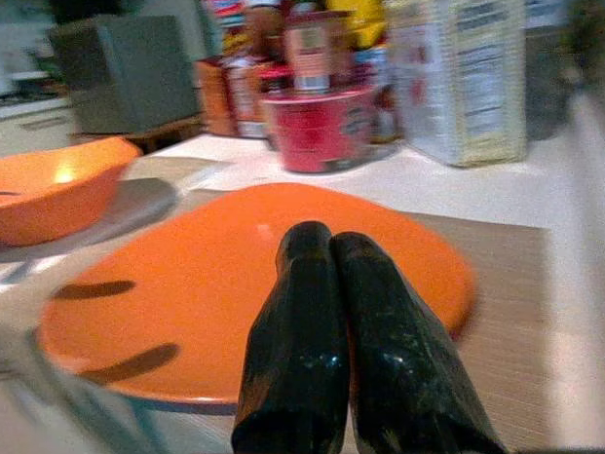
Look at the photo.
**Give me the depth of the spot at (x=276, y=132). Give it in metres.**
about 0.440 m

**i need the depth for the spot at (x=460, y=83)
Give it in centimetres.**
about 36.3 cm

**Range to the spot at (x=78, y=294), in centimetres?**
about 23.4 cm

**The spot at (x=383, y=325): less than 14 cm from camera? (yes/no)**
yes

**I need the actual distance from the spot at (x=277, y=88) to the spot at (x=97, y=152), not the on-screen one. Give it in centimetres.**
about 23.0 cm

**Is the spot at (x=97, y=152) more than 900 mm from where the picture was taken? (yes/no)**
no

